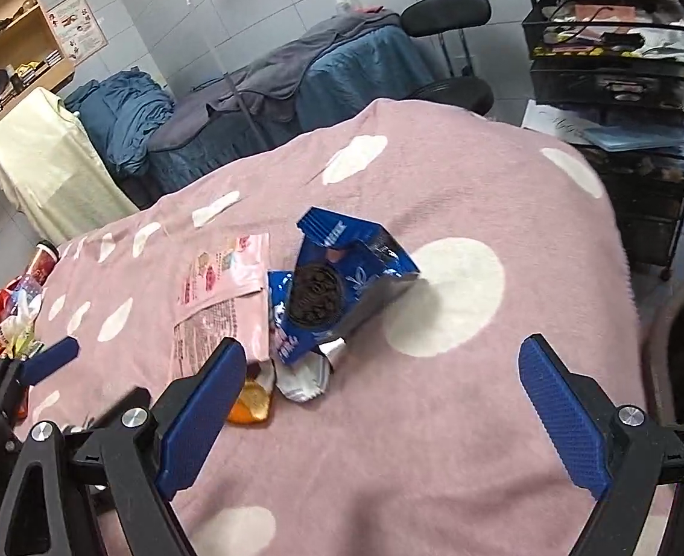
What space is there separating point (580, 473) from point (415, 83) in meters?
1.213

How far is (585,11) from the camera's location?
37.9 centimetres

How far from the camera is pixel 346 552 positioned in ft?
0.368

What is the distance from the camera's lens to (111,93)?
1886 millimetres

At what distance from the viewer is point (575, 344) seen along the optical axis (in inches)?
5.56

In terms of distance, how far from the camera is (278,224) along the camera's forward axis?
306 mm

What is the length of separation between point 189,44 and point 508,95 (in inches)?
78.85

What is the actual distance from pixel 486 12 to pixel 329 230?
1.072 meters

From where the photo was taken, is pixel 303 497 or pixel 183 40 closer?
pixel 303 497

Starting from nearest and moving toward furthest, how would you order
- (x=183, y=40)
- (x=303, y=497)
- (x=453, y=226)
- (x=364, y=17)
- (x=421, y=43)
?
(x=303, y=497) → (x=453, y=226) → (x=364, y=17) → (x=421, y=43) → (x=183, y=40)

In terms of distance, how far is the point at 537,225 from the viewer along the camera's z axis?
18.8cm

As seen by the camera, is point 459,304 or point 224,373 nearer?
point 224,373

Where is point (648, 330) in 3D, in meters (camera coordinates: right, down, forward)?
(0.184, 0.038, 0.169)

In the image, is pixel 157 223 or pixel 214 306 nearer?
pixel 214 306

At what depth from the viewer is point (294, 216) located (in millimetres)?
301

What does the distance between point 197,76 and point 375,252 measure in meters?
2.604

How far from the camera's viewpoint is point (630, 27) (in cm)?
31.9

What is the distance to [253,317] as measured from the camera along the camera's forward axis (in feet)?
0.742

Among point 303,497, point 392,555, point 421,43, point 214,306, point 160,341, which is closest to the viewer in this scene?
point 392,555

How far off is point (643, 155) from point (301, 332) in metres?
0.624

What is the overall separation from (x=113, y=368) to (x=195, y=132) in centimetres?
107.6

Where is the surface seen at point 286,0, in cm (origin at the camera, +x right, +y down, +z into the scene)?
(-28.5, -120.6, 129.5)

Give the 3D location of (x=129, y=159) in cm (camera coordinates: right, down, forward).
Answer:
(-110.4, -56.8, 161.1)
